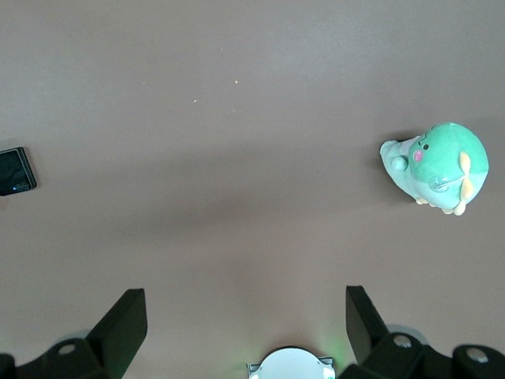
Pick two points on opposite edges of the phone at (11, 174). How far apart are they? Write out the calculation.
Physical span ≈ 8.3 cm
Edge pixels: (3, 151), (17, 192)
Apparent span = sqrt((17 - 3)^2 + (192 - 151)^2) = 43 px
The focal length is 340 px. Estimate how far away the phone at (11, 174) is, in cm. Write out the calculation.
Depth = focal length * physical span / apparent span = 340 * 8.3 / 43 = 65.6 cm
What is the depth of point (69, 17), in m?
0.59
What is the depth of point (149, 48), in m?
0.60
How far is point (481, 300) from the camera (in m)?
0.69
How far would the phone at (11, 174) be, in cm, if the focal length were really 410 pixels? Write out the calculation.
Depth = focal length * physical span / apparent span = 410 * 8.3 / 43 = 79.1 cm
